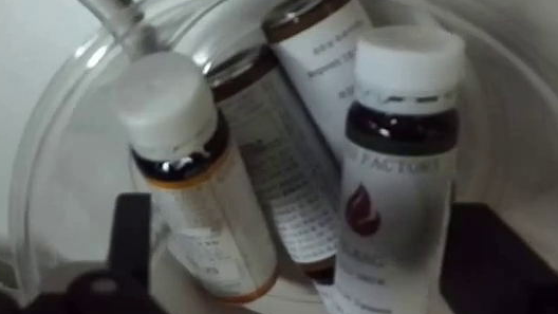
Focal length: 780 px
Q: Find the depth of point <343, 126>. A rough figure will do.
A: 20cm
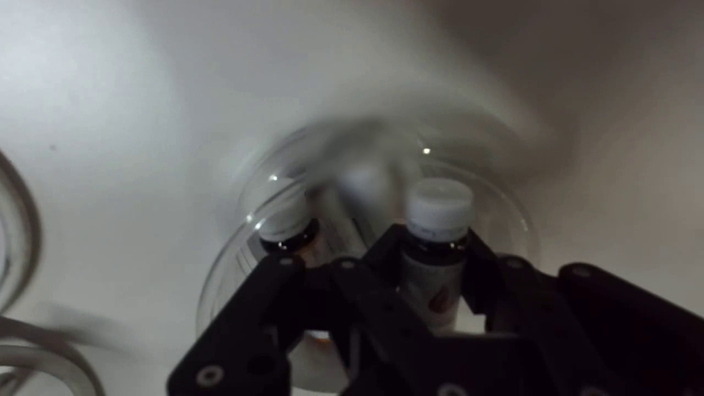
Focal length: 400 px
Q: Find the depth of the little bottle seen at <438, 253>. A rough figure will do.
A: 14cm
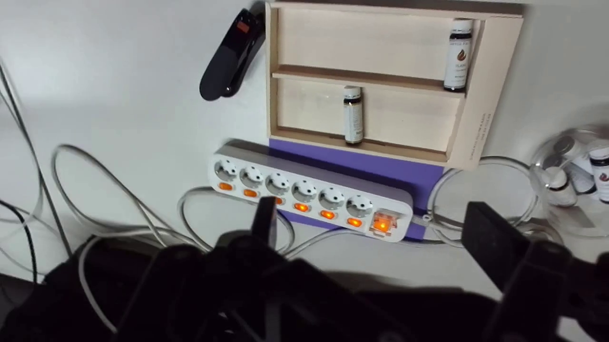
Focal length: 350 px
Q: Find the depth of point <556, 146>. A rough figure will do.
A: 43cm
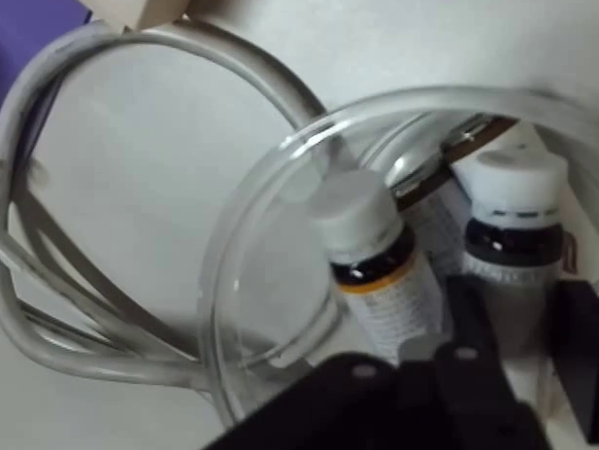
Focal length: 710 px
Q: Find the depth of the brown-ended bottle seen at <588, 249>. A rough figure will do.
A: 19cm
